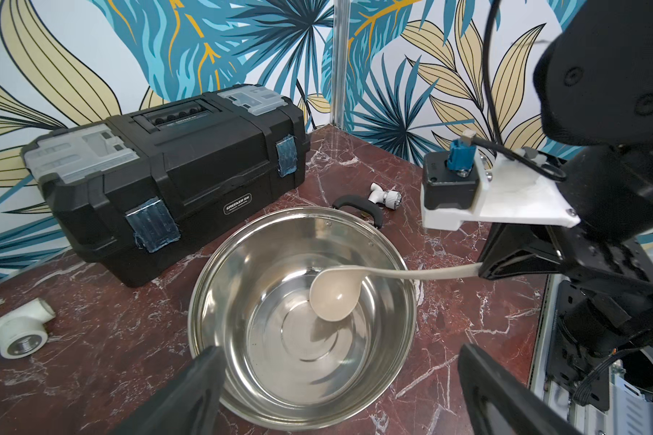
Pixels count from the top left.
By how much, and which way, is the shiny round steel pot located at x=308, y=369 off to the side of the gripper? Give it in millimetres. left 45 mm
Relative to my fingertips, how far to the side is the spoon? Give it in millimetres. left 8 mm
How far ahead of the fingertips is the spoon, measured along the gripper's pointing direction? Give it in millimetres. 217 mm
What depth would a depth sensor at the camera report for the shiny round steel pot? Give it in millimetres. 340 mm
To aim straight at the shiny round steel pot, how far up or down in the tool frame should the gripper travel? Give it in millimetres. down 243 mm
